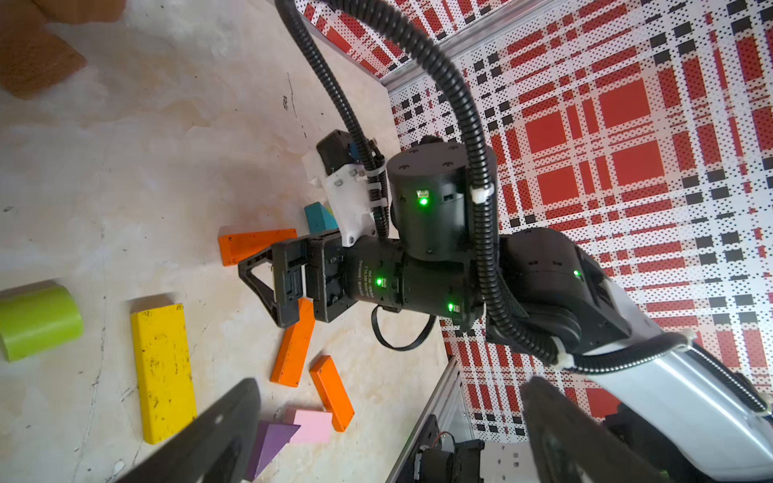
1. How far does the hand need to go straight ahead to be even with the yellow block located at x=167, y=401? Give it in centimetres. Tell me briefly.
Roughly 6.6 centimeters.
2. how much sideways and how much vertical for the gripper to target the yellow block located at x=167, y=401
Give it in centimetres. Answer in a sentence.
Move 16.5 centimeters left and 10.3 centimeters down.
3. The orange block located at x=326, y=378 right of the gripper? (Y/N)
N
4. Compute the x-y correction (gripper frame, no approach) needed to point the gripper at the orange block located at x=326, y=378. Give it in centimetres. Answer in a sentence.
You'd move 7.9 centimeters left and 20.8 centimeters down.
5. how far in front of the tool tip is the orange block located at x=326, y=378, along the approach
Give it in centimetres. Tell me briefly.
16.5 centimeters in the pointing direction.
